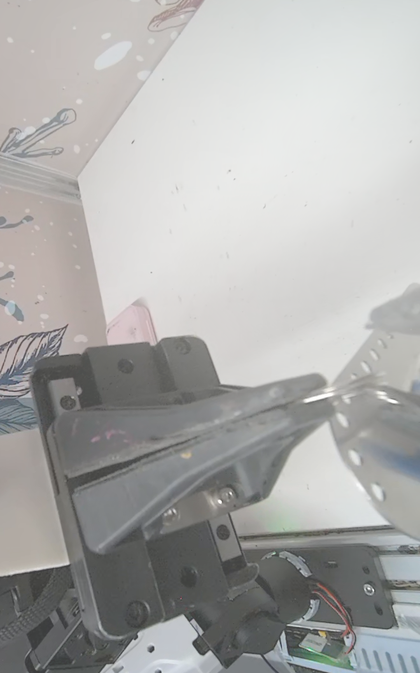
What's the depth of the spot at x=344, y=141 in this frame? 47.9 centimetres
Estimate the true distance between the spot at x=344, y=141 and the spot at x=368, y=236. 10.7 centimetres
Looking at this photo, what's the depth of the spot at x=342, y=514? 44.6 centimetres
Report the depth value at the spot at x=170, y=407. 11.5 centimetres
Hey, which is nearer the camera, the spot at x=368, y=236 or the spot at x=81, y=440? the spot at x=81, y=440
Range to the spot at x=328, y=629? 44.0 centimetres
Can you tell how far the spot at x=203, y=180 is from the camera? 61.8 centimetres
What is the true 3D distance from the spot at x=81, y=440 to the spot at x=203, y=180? 54.8 centimetres
